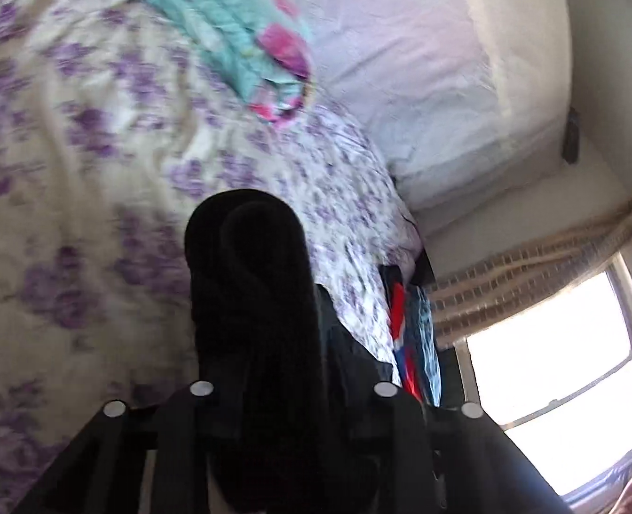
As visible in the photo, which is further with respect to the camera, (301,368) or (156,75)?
(156,75)

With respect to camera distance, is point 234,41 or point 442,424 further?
point 234,41

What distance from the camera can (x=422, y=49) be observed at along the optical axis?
660 millimetres

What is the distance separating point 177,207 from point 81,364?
13.5cm

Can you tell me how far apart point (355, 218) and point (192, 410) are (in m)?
0.822

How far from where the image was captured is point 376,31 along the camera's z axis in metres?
0.615

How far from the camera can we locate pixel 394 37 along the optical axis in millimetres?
631

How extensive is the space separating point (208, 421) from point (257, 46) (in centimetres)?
42.1

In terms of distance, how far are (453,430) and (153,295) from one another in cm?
15.8

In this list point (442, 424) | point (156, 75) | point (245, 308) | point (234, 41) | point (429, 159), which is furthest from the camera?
point (429, 159)

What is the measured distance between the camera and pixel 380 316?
2.343ft

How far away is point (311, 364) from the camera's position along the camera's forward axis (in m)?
0.085

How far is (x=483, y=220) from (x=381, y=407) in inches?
58.40

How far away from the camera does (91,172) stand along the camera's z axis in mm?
124

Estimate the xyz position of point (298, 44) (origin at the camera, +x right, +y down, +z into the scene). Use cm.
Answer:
(-2.0, -32.7, 35.7)

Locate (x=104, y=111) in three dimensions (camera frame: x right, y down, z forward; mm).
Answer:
(-142, -102, 140)

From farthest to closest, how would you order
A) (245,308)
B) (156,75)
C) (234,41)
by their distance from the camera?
(234,41)
(156,75)
(245,308)

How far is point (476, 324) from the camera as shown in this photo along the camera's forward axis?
43.85 inches

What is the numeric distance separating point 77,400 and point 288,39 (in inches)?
17.88

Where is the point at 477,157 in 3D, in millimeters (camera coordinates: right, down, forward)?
(670, -405, 1007)

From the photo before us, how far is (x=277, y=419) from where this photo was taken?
0.255ft

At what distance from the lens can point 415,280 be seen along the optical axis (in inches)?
53.06
